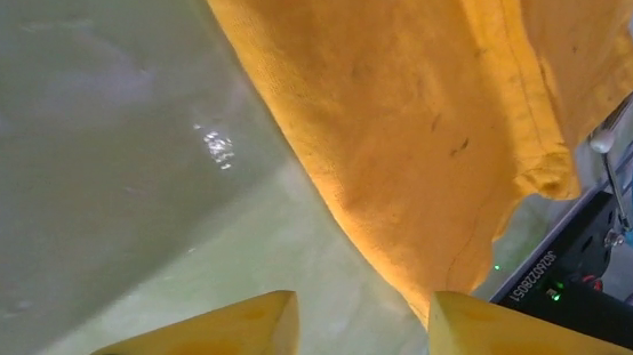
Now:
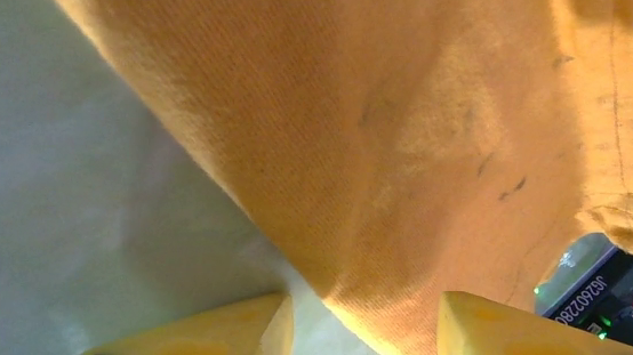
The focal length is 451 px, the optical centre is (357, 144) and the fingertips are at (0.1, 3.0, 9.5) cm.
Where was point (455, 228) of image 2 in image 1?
[420, 174]
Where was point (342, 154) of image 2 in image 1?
[341, 98]
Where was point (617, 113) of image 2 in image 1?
[525, 89]
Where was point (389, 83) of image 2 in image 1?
[365, 54]
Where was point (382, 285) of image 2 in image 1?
[373, 203]
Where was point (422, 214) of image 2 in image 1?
[396, 153]
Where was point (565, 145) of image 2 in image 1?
[494, 118]
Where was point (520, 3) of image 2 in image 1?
[444, 9]
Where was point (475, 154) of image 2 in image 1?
[428, 113]
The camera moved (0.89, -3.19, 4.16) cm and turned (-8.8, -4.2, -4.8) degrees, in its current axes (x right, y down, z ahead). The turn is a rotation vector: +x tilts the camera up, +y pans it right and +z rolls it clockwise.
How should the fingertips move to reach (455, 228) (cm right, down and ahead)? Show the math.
Same point in image 1: (420, 174)
Lens distortion: small
Without the rotation = (420, 174) rotated by (8.8, 4.2, 4.8) degrees = (454, 111)
Parallax in y = 111 - 228 = -117 px
Pixels from centre = 111 - 144 = -33 px
Depth = (focal length * move down - pixels from centre * move ahead) / parallax = (451 * (-3.19) - (-33) * 4.16) / (-117) = (-1438.69 - (-137.28)) / (-117) = -1301.41 / (-117) = 11.1 cm
Right of the camera = (x - centre x) * depth / focal length = (455 - 357) * 11.1 / 451 = 2.4 cm
Down from the camera = (y - centre y) * depth / focal length = (228 - 144) * 11.1 / 451 = 2.1 cm
From the fingertips = (right, down, depth) - fingertips = (2.4, 2.1, 11.1) - (0.1, 3.0, 9.5) = (2.3, -0.9, 1.6) cm
Is that point where the fingertips would close? no
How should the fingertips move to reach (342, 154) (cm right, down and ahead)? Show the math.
Same point in image 1: (341, 98)
Lens distortion: small
Without the rotation = (341, 98) rotated by (8.8, 4.2, 4.8) degrees = (381, 27)
Parallax in y = 27 - 154 = -127 px
Pixels from centre = 27 - 144 = -117 px
Depth = (focal length * move down - pixels from centre * move ahead) / parallax = (451 * (-3.19) - (-117) * 4.16) / (-127) = (-1438.69 - (-486.72)) / (-127) = -951.97 / (-127) = 7.5 cm
Right of the camera = (x - centre x) * depth / focal length = (342 - 357) * 7.5 / 451 = -0.2 cm
Down from the camera = (y - centre y) * depth / focal length = (154 - 144) * 7.5 / 451 = 0.2 cm
From the fingertips = (right, down, depth) - fingertips = (-0.2, 0.2, 7.5) - (0.1, 3.0, 9.5) = (-0.3, -2.8, -2.0) cm
Is that point where the fingertips would close? no
